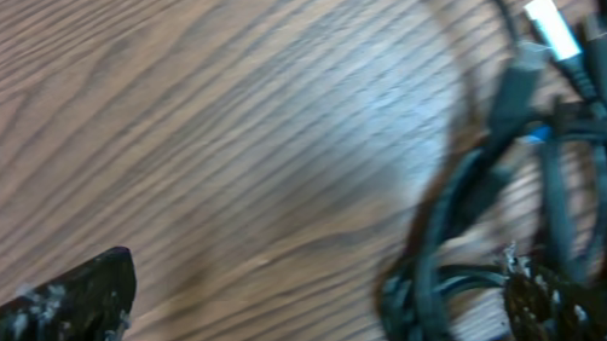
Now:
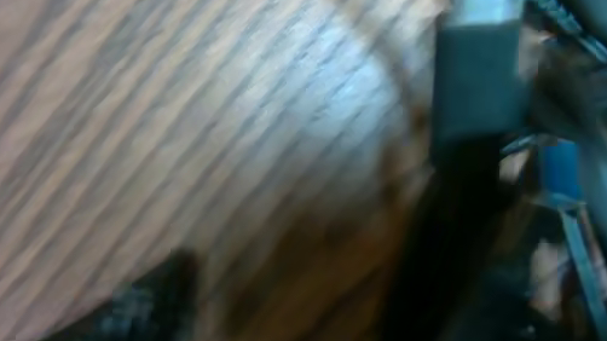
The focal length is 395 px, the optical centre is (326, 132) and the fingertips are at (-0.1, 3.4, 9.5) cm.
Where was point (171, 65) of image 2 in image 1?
[346, 49]
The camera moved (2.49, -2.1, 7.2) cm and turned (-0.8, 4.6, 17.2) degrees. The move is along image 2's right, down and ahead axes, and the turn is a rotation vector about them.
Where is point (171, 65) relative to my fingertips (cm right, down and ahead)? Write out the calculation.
Same point in image 1: (346, 49)
Lens distortion: small
Corrected for the turn = (346, 49) rotated by (0.8, -4.6, -17.2) degrees = (288, 46)
Parallax in x = 288 − 171 = 117 px
Pixels from centre = 288 − 326 = -38 px
Depth = (focal length × move right − pixels from centre × move ahead) ÷ parallax = (395 × 2.49 − (-38) × 7.2) ÷ 117 = (983.55 − (-273.6)) ÷ 117 = 1257.15 ÷ 117 = 10.7 cm
Right of the camera = (x − centre x) × depth ÷ focal length = (171 − 326) × 10.7 ÷ 395 = -4.2 cm
Down from the camera = (y − centre y) × depth ÷ focal length = (65 − 132) × 10.7 ÷ 395 = -1.8 cm
Offset = (right, down, depth) − fingertips = (-4.2, -1.8, 10.7) − (-0.1, 3.4, 9.5) = (-4.1, -5.2, 1.2) cm
Between the fingers? no
